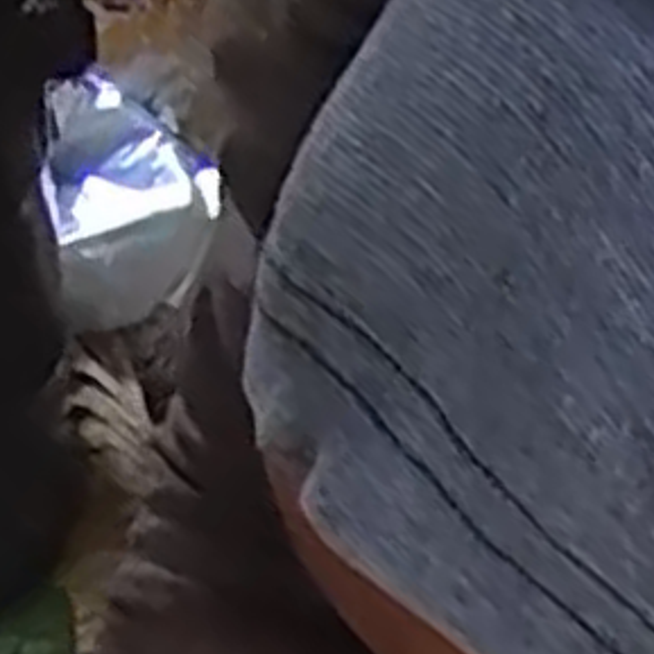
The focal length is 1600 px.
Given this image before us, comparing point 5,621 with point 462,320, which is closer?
point 462,320

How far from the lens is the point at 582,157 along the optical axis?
7.03 inches

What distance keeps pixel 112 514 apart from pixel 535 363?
0.576 meters

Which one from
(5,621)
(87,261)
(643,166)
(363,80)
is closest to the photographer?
(643,166)

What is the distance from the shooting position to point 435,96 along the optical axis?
19.3cm

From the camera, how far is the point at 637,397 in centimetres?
17.9

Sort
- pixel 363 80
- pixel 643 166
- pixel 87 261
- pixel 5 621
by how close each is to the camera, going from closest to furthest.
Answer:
pixel 643 166 < pixel 363 80 < pixel 5 621 < pixel 87 261

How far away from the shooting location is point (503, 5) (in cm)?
19.2

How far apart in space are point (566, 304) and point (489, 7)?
0.127 ft

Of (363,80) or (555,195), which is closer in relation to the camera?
(555,195)

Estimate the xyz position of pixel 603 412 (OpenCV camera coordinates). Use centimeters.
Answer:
(3.1, 1.0, 18.1)

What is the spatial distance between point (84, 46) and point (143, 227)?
258 millimetres

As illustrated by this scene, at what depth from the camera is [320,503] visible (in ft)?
0.645

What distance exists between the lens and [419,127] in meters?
0.194

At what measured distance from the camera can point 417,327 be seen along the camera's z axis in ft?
0.633

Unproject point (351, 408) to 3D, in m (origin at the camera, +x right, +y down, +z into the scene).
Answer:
(0.003, 0.010, 0.198)

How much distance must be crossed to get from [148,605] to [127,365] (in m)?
0.512

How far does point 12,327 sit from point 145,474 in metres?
0.157

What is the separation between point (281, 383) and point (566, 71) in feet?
0.184

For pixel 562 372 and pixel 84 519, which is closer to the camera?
pixel 562 372

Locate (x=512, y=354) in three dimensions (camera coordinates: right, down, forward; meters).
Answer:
(0.022, 0.003, 0.185)

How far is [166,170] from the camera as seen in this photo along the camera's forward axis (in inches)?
35.70

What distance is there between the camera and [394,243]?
195 millimetres
